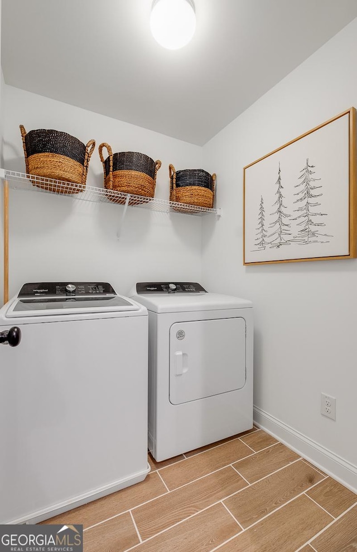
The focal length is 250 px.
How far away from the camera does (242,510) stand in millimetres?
1171

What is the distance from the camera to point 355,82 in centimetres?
128

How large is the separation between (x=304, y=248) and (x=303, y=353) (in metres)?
0.64

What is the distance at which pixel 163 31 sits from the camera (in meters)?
1.24

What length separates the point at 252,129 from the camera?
1943mm

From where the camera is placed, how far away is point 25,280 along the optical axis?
182 centimetres

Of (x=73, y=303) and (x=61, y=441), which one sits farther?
(x=73, y=303)

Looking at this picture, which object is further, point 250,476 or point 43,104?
point 43,104

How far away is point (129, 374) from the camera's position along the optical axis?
131cm

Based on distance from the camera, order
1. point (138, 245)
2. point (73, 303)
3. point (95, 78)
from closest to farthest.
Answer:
point (73, 303) → point (95, 78) → point (138, 245)

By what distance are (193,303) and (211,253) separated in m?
0.99

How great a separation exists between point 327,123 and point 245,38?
26.1 inches

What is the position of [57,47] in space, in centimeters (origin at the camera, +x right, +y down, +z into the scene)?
(-70, -133, 148)

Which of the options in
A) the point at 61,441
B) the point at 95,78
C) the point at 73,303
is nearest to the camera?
the point at 61,441

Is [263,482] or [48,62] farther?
[48,62]

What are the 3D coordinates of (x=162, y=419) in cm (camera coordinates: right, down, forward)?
(-9, 82, 145)

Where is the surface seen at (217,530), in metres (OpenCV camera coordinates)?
(0.16, 1.08, 1.08)

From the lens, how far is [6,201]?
166 cm

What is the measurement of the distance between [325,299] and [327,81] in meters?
1.22

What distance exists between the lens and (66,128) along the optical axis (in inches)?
76.2

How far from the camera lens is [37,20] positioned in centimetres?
133

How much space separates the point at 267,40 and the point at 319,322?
161 cm

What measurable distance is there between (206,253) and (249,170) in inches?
34.3
